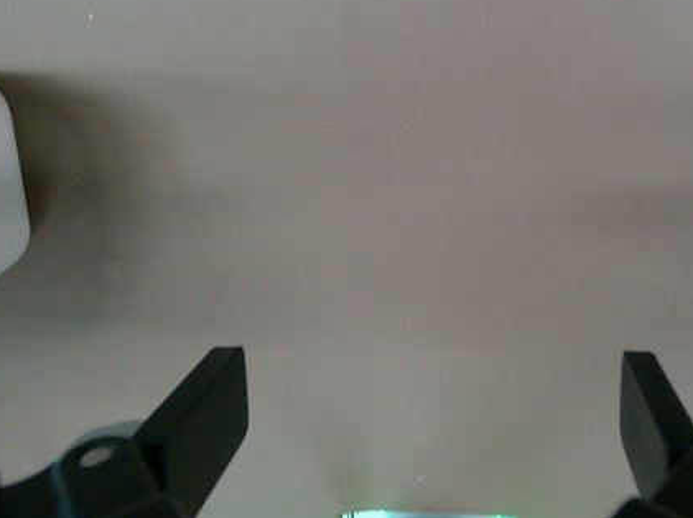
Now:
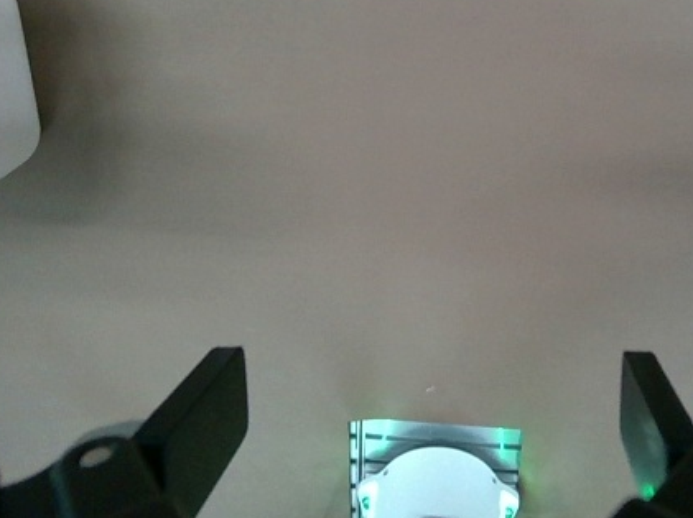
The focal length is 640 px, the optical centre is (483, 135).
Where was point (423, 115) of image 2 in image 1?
[402, 204]
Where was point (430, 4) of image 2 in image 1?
[404, 98]
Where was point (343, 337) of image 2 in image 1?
[331, 428]
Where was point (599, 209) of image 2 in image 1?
[581, 290]
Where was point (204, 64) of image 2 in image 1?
[189, 163]
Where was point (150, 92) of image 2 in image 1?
[137, 191]
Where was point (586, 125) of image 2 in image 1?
[562, 208]
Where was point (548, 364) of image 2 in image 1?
[540, 448]
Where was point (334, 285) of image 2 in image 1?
[321, 375]
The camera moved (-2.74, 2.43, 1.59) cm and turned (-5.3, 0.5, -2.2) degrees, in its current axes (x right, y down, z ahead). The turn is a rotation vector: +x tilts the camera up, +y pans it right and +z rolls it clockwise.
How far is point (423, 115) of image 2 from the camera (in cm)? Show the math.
In image 1: (402, 204)
Lens distortion: small
Without the rotation = (402, 204) rotated by (5.3, -0.5, 2.2) degrees = (395, 141)
Disparity in x = 395 − 423 = -28 px
Pixels from centre = 395 − 483 = -88 px
Depth = (focal length × move right − pixels from centre × move ahead) ÷ disparity = (640 × (-2.74) − (-88) × 1.59) ÷ (-28) = (-1753.6 − (-139.92)) ÷ (-28) = -1613.68 ÷ (-28) = 57.6 cm
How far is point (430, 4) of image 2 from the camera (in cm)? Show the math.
In image 1: (404, 98)
Lens distortion: small
Without the rotation = (404, 98) rotated by (5.3, -0.5, 2.2) degrees = (400, 35)
Disparity in y = 35 − 4 = 31 px
Pixels from centre = 35 − 135 = -100 px
Depth = (focal length × move down − pixels from centre × move ahead) ÷ disparity = (640 × 2.43 − (-100) × 1.59) ÷ 31 = (1555.2 − (-159)) ÷ 31 = 1714.2 ÷ 31 = 55.3 cm
